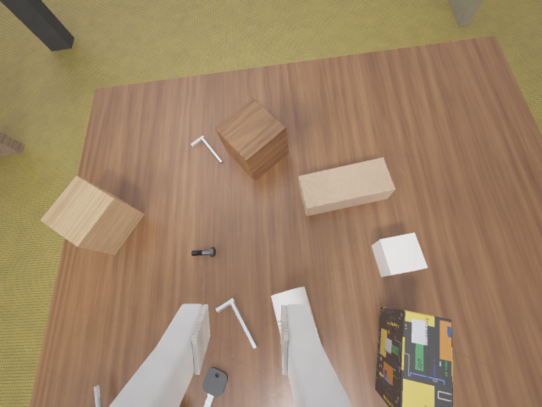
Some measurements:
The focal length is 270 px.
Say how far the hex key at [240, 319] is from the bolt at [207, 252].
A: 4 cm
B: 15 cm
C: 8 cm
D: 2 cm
C

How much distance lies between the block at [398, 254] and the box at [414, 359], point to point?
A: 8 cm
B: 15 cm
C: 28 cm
A

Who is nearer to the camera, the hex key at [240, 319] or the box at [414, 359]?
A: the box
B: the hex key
A

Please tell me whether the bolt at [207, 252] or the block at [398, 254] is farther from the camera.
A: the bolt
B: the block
A

